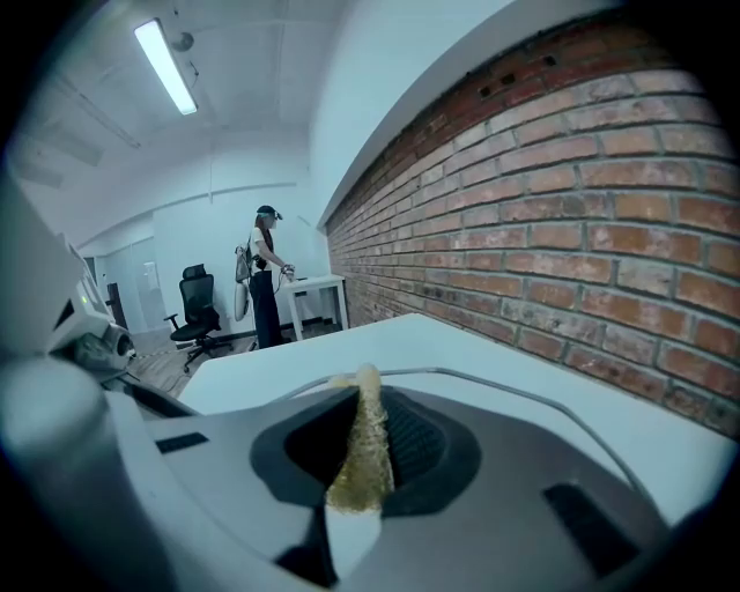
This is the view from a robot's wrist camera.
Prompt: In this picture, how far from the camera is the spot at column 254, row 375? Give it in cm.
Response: 27.0

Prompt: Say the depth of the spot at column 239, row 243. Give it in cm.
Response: 195.5

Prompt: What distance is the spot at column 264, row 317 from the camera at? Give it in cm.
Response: 173.0

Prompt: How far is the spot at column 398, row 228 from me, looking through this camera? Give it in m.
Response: 0.748

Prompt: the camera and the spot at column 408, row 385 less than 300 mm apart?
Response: yes

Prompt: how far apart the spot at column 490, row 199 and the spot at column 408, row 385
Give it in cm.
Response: 45.9

